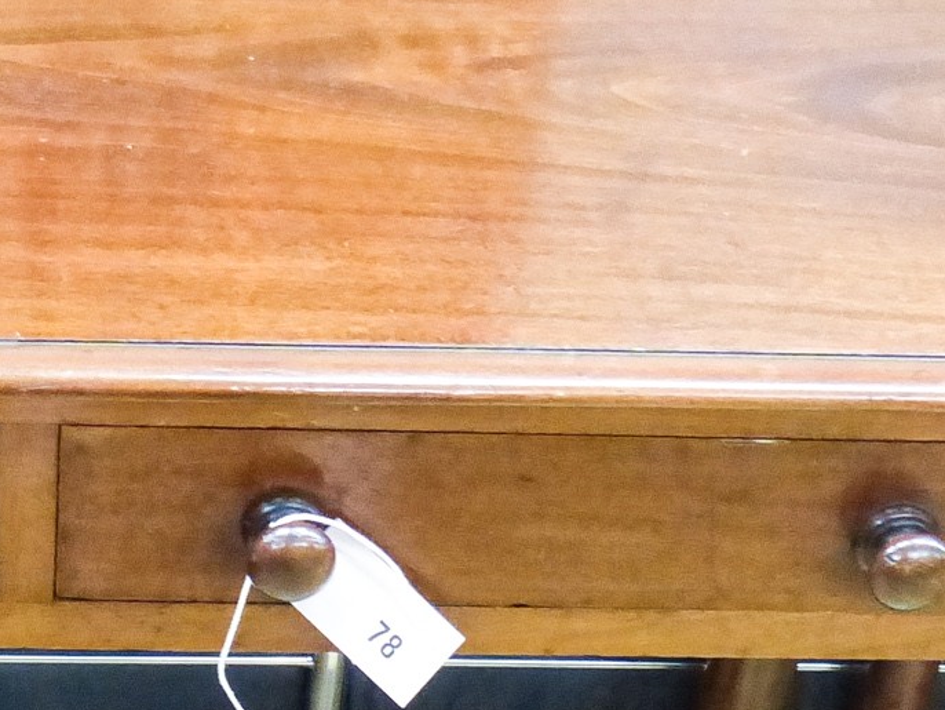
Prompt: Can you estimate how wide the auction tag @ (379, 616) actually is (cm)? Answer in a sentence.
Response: A grasp on the auction tag @ (379, 616) requires a jaw opening of about 4cm.

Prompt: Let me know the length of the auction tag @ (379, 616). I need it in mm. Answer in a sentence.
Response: In real life, the auction tag @ (379, 616) is about 78mm long.

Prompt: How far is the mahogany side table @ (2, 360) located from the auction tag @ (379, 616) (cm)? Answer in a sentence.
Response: The real-world distance between the mahogany side table @ (2, 360) and the auction tag @ (379, 616) is approximately 19cm.

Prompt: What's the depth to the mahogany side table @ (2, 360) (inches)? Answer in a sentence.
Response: In this image, the depth of the mahogany side table @ (2, 360) is roughly 56in.

